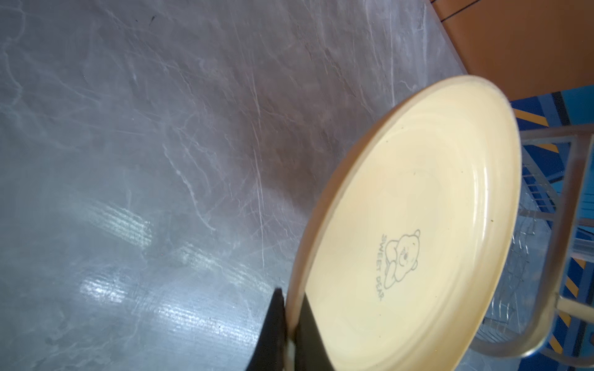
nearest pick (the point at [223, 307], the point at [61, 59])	point at [61, 59]
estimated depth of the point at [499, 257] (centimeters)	17
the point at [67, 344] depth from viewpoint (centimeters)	16
